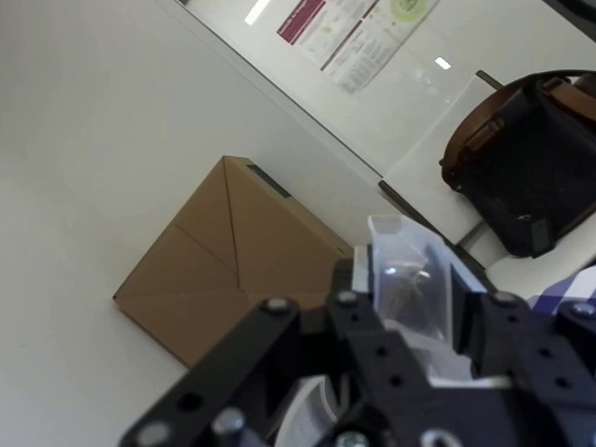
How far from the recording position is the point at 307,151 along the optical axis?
3.601 feet

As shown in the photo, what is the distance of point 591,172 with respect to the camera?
3.435 ft

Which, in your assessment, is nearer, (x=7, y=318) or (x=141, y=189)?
(x=7, y=318)

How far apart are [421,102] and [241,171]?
2.439 feet

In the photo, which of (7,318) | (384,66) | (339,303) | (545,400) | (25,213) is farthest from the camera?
(384,66)

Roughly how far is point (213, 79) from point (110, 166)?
339 millimetres

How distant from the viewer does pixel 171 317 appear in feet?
3.478

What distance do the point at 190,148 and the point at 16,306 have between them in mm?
511

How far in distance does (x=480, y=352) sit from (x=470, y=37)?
1.462 metres

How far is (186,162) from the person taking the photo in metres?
1.127

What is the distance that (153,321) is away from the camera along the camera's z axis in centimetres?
104.9

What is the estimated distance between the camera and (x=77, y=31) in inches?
43.53

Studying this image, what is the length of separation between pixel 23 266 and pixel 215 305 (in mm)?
394

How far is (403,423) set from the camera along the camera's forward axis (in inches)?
2.94

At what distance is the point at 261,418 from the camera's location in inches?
4.05

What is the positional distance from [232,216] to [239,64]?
363 millimetres

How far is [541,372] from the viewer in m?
0.089

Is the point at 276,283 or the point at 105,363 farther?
the point at 276,283

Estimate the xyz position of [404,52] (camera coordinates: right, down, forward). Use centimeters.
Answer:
(34.6, -55.5, 146.6)

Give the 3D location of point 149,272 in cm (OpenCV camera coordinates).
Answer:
(-34.2, 11.3, 106.8)

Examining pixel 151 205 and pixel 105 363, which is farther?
pixel 151 205

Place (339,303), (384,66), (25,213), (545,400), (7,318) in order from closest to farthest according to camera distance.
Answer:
(545,400) → (339,303) → (7,318) → (25,213) → (384,66)

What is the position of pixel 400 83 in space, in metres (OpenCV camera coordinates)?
(0.336, -0.461, 1.486)
